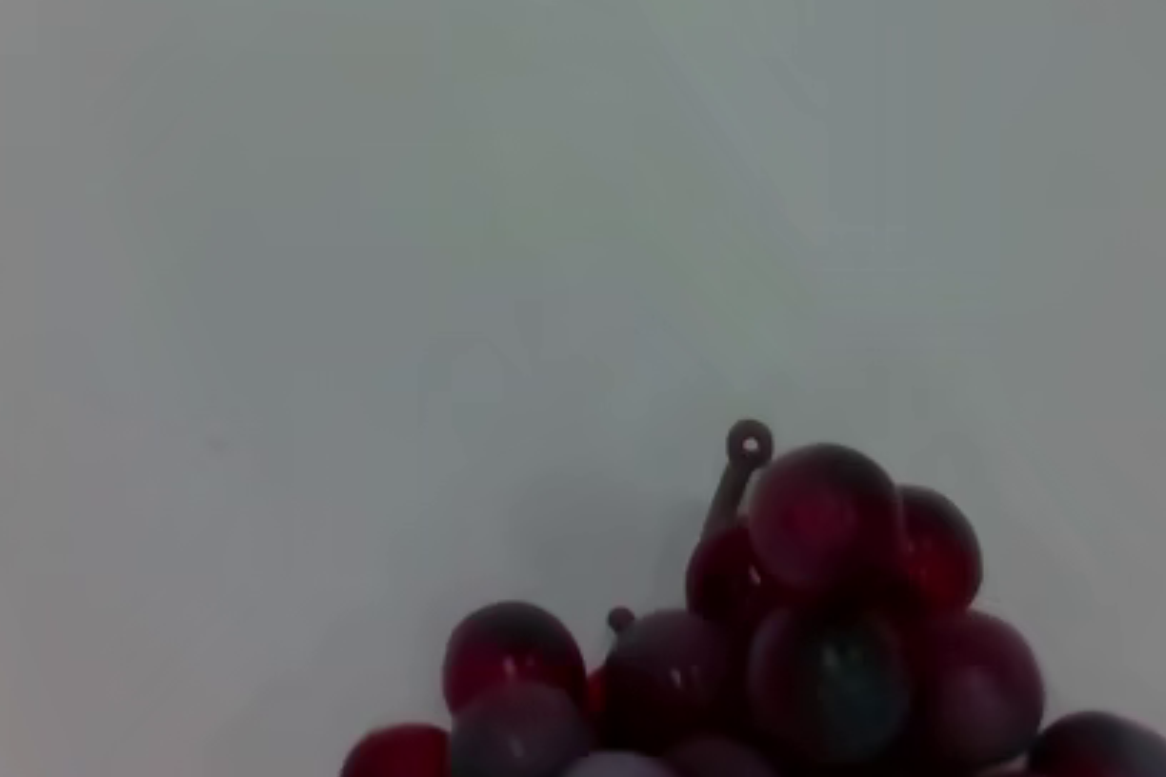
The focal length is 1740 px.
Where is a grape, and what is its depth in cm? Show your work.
Pixel: (795, 692)
Edges: (747, 687), (913, 687)
Size in the image = 913 - 747 = 166 px
Physical size ~ 1.7 cm
Distance from the camera = focal length * physical size / size in the image = 1740 * 1.7 / 166 = 17.8 cm
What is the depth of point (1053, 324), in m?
0.271
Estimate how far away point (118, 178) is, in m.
0.293
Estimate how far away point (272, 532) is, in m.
0.264
